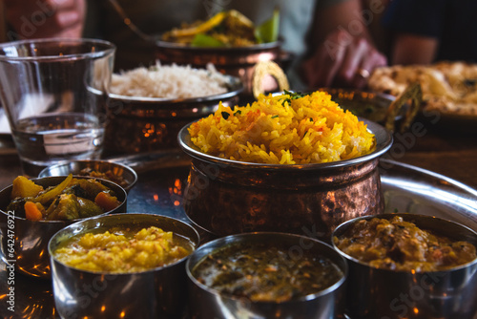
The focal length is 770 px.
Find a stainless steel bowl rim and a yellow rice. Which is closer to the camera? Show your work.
Stainless steel bowl rim: at (372, 127), depth ≈ 55.9 cm
Yellow rice: at (282, 132), depth ≈ 48.9 cm
Comparison: 48.9 < 55.9
Answer: yellow rice
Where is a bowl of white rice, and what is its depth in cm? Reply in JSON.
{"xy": [162, 104], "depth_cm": 65.2}
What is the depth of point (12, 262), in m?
0.47
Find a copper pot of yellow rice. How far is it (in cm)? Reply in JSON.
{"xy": [283, 167], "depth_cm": 45.8}
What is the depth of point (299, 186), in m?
0.47
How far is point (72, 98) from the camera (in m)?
0.63
